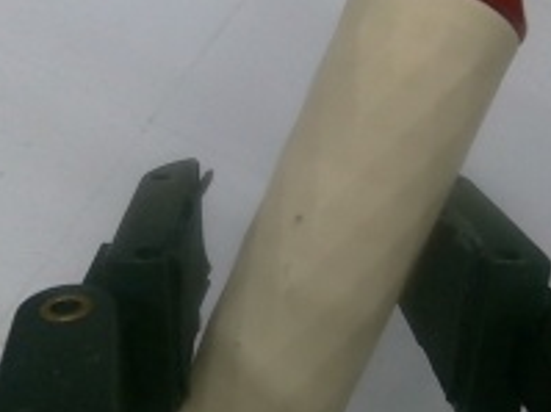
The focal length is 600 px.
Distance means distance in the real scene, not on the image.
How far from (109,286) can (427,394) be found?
9.7 centimetres

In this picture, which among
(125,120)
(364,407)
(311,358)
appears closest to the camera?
(311,358)

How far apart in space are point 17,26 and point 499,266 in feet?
0.568

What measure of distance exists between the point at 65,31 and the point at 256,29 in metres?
0.062

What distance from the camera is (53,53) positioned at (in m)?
0.186

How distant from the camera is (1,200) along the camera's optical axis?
163mm

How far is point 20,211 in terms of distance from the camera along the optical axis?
162 mm

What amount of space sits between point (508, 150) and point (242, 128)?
3.04 inches

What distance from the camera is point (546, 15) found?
20.0 centimetres

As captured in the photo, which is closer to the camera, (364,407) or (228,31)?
(364,407)

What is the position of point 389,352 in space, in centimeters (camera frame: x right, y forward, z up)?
(2.8, 15.0, -3.6)

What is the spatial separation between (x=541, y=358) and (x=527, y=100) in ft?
0.425

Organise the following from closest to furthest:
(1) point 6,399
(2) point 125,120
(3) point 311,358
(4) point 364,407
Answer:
1. (1) point 6,399
2. (3) point 311,358
3. (4) point 364,407
4. (2) point 125,120

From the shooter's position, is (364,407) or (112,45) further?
(112,45)

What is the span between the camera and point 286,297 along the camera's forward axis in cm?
8.0

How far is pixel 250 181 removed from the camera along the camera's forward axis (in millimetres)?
169

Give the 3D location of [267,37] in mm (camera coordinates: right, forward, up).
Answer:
(-3, 191, 54)

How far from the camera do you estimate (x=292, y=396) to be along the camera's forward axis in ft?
0.267

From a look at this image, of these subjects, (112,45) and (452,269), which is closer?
(452,269)

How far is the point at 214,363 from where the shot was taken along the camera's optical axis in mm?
83

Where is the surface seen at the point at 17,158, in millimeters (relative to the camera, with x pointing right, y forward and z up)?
(-74, 169, 13)

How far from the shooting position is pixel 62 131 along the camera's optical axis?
173 mm

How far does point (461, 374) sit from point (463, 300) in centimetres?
1.0
